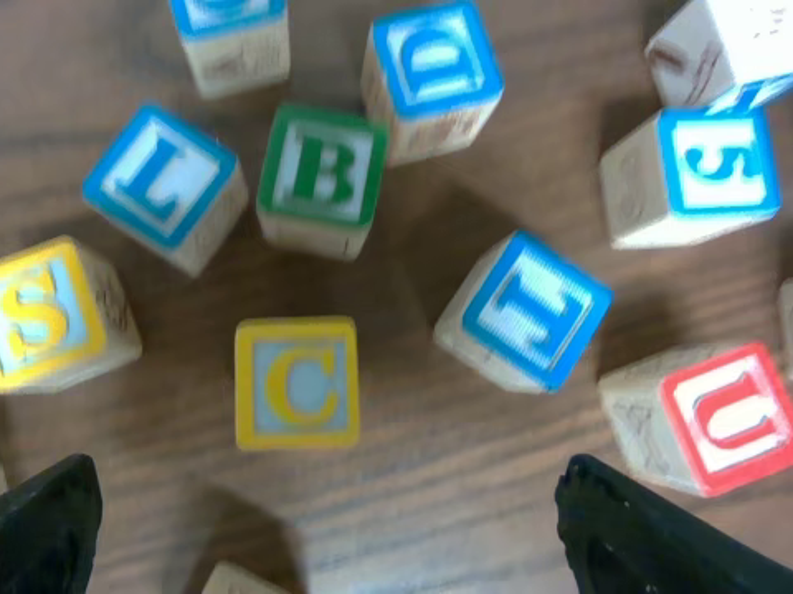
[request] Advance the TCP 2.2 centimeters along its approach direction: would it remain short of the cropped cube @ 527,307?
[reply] Yes
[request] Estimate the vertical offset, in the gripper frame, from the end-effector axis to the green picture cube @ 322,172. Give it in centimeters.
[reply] Up 4.0 centimeters
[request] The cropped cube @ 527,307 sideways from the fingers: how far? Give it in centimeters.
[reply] Right 5.2 centimeters
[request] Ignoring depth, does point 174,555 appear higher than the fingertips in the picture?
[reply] No
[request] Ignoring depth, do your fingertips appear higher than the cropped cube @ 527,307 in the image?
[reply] No
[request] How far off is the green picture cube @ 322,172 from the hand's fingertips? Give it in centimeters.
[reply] 7.9 centimeters
